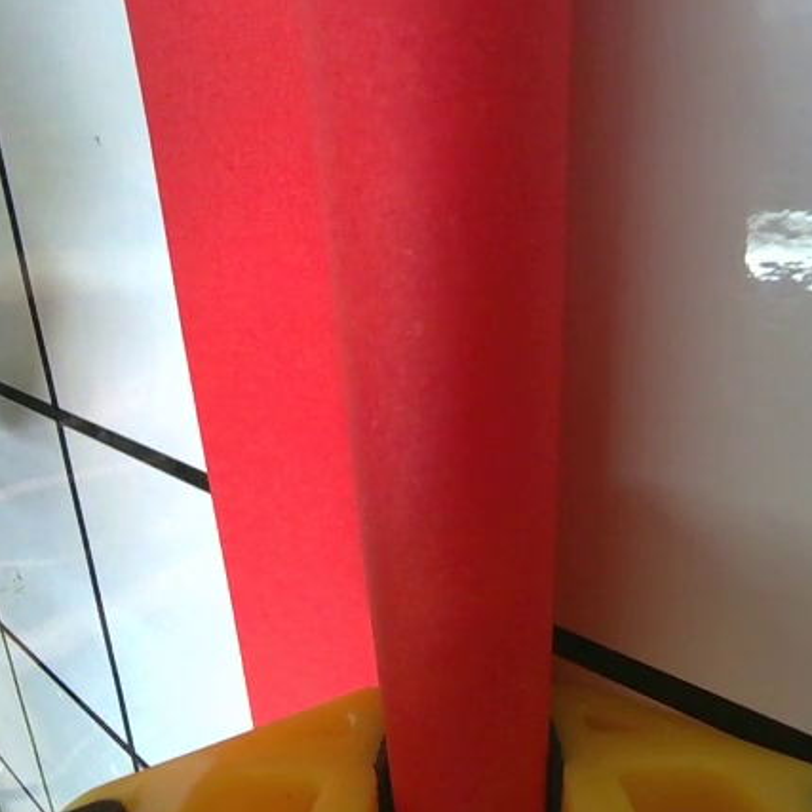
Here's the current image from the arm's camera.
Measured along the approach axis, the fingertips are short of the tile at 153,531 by 6.4 centimetres.
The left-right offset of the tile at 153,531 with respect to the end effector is 6.5 centimetres left.
